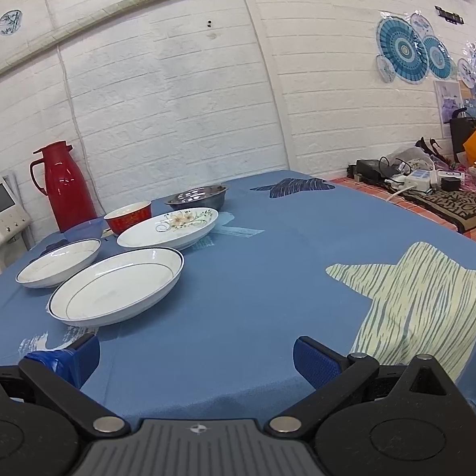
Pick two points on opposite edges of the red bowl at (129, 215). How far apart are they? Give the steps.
Actual span: about 9.8 cm
Edges: (109, 226), (150, 204)
Span in the image = sqrt((150 - 109)^2 + (226 - 204)^2) = 47 px
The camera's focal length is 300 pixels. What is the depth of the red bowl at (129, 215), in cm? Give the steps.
Distance = focal length * actual span / span in the image = 300 * 9.8 / 47 = 62.6 cm
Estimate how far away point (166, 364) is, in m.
0.241
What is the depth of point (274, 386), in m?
0.194
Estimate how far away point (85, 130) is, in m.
0.903
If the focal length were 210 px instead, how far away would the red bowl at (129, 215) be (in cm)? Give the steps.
Distance = focal length * actual span / span in the image = 210 * 9.8 / 47 = 43.8 cm
